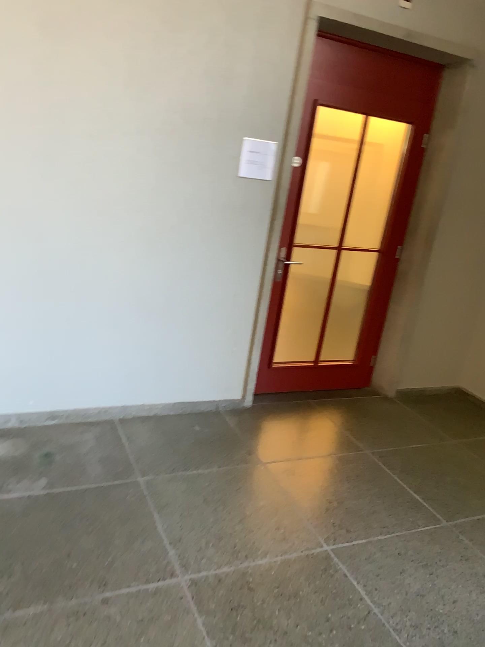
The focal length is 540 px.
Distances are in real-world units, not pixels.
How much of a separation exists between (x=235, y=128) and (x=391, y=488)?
217 centimetres

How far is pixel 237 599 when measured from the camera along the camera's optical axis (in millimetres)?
2064

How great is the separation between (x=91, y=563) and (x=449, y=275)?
124 inches

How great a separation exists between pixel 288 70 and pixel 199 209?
923 mm

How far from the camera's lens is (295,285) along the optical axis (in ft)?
12.2

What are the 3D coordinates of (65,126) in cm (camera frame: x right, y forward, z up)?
(-87, 265, 94)

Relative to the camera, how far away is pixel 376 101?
3492 millimetres

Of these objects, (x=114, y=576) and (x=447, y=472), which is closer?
(x=114, y=576)

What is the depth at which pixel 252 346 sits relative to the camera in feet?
11.6

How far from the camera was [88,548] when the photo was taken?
220cm

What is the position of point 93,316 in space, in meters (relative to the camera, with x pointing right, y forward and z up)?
(-0.84, 3.03, 0.00)

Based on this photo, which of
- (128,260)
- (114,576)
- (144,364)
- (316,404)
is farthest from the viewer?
(316,404)

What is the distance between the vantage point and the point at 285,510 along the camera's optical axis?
262cm

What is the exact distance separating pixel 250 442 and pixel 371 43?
250 cm

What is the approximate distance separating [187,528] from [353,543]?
0.77m

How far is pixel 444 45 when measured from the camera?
3340 mm

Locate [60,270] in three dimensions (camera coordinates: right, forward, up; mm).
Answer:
(-968, 2869, 246)

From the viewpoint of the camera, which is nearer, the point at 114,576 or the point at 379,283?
the point at 114,576

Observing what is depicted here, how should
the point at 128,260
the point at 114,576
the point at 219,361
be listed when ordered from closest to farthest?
the point at 114,576 < the point at 128,260 < the point at 219,361

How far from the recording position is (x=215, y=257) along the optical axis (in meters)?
3.22

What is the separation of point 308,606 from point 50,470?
1.39 m

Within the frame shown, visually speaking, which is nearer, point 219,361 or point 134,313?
point 134,313

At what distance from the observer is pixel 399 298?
3959 millimetres
